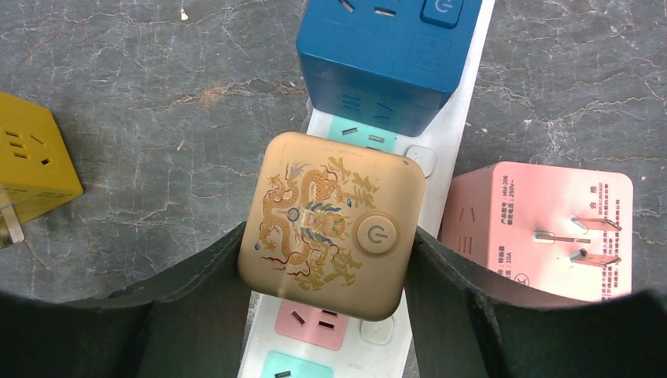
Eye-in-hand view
Looking at the picture, would you say the pink adapter at (538, 218) is left or right of the round button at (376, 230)?
=> Right.
to bring the round button to the yellow cube adapter at (40, 184), closer to camera or farther from camera?
=> Farther.
Which horizontal direction does the yellow cube adapter at (40, 184) take toward the round button in this image, right or left?
=> Right.
For a robot that picked up the yellow cube adapter at (40, 184), which way would it carry it to reach the blue cube at (383, 49), left or right in the frame?
=> Right.
Moving the pink adapter at (538, 218) horizontally to reach the white power strip: right or left?
=> Left.
